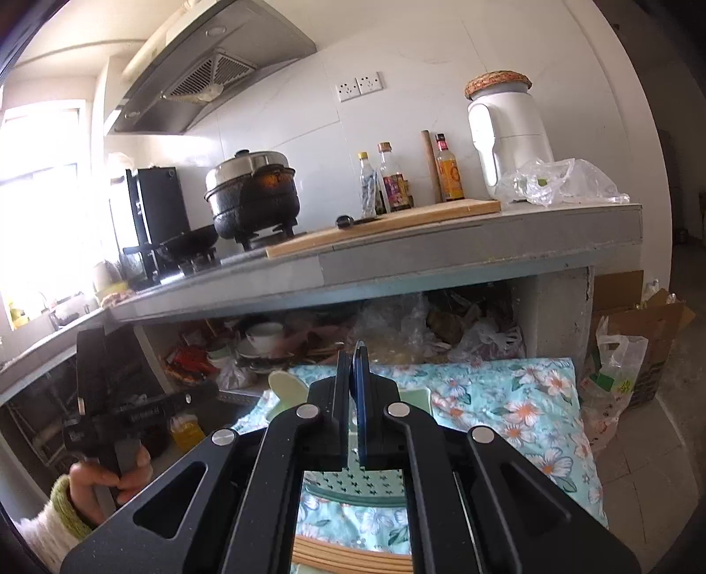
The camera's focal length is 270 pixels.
The real-world distance between point (291,103) and point (499,145) is approximately 83.1cm.
Point (291,103) appears at a camera distance of 91.3cm.
Point (375,151) has a depth from the camera of 88.6cm.
Point (285,482) has a depth from the camera of 5.2cm.
Between point (202,126) and point (418,100), the one that lies farther from the camera is point (202,126).
